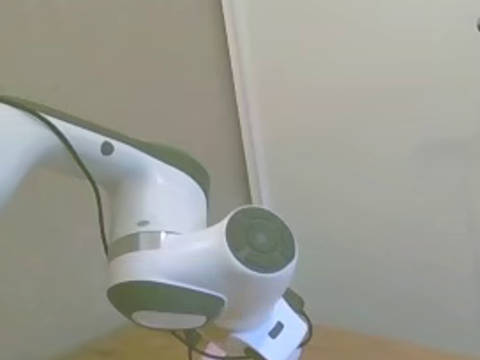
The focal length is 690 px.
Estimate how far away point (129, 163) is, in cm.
65.6
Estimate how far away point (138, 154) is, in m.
0.662
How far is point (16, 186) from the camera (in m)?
0.534
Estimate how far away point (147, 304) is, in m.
0.625
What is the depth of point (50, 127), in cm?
57.9
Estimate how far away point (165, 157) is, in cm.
68.0
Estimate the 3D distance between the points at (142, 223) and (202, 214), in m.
0.064
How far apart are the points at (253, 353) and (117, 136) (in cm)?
27.0
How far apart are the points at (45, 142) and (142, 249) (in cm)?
12.9
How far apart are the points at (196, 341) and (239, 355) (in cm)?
9.2
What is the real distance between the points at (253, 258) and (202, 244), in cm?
4.9
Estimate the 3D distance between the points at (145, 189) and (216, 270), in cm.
11.2
